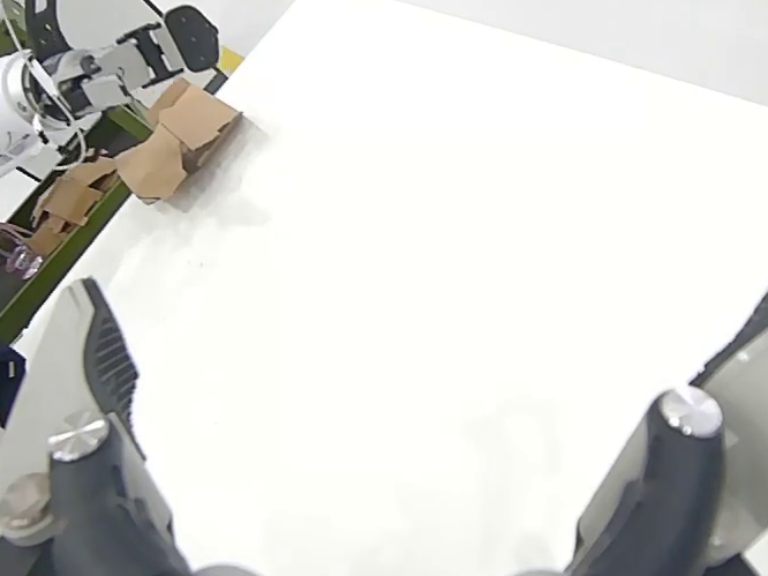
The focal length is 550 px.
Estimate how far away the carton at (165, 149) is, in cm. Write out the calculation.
Actual size: about 14.0 cm
Edges: (132, 192), (209, 94)
Size in pixels = sqrt((209 - 132)^2 + (192 - 94)^2) = 125 px
Distance from the camera = focal length * actual size / size in pixels = 550 * 14.0 / 125 = 61.6 cm
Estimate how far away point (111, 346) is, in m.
0.098
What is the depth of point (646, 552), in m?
0.063
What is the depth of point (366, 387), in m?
0.391
